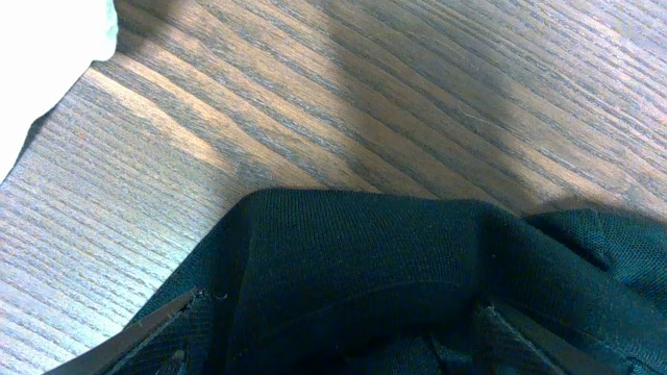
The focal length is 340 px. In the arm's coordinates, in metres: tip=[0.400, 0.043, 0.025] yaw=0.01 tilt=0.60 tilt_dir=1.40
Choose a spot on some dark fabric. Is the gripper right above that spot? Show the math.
Dark fabric: pixel (348, 276)
Going straight down, the gripper lands at: (328, 299)
Offset right in the picture ≈ 0.006 m
Offset up in the picture ≈ 0.007 m
Picture right, in the arm's axes = (cos(yaw), sin(yaw)) = (cos(0.01), sin(0.01)) = (1.000, 0.010)
Picture up, in the arm's axes = (-sin(yaw), cos(yaw)) = (-0.010, 1.000)
Move = offset right · picture right + offset up · picture up = 0.006 · (1.000, 0.010) + 0.007 · (-0.010, 1.000) = (0.006, 0.007) m
Goal = tip + move = (0.400, 0.043) + (0.006, 0.007) = (0.406, 0.050) m
Length of the move = √(0.006² + 0.007²) = 0.009 m
Lined up (within 0.02 m)? 0.009 < 0.02, so yes
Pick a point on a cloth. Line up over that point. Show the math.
Cloth: pixel (58, 32)
Going straight down, the gripper lands at: (328, 299)
Offset right in the picture ≈ -0.094 m
Offset up in the picture ≈ 0.088 m
Picture right, in the arm's axes = (cos(yaw), sin(yaw)) = (cos(0.01), sin(0.01)) = (1.000, 0.010)
Picture up, in the arm's axes = (-sin(yaw), cos(yaw)) = (-0.010, 1.000)
Move = offset right · picture right + offset up · picture up = -0.094 · (1.000, 0.010) + 0.088 · (-0.010, 1.000) = (-0.095, 0.087) m
Goal = tip + move = (0.400, 0.043) + (-0.095, 0.087) = (0.305, 0.130) m
Length of the move = √((-0.095)² + 0.087²) = 0.129 m
Lined up already (within 0.02 m)? 0.129 ≥ 0.02, so no
